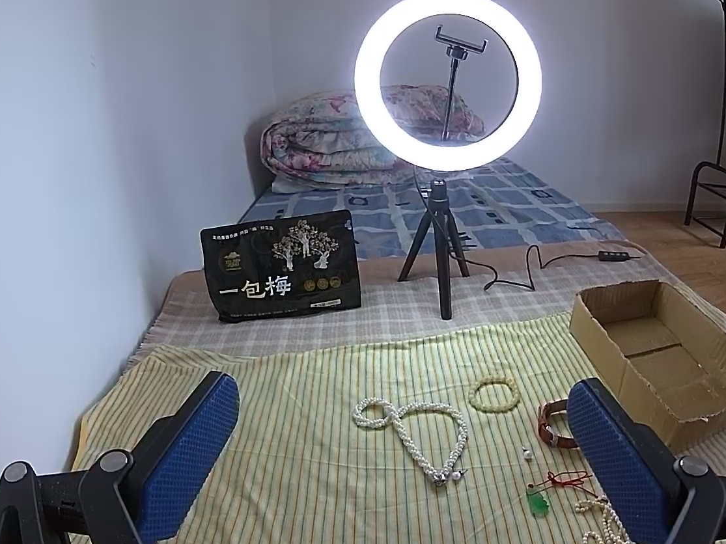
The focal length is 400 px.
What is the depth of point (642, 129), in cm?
178.3
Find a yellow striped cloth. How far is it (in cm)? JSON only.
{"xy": [308, 498], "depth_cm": 31.8}
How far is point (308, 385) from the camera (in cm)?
46.1
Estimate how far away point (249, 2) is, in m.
1.144
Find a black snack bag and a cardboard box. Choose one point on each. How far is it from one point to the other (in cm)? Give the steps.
Black snack bag: pixel (283, 266), depth ≈ 58.6 cm
Cardboard box: pixel (681, 377), depth ≈ 41.0 cm
Offset across the image ≈ 55.7 cm
Depth offset = 58.6 − 41.0 = 17.6 cm
Straight-line distance = √(offset across the image² + depth offset²) = √(55.7² + 17.6²) = 58.4 cm
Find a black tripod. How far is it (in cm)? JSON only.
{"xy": [438, 216], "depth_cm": 60.2}
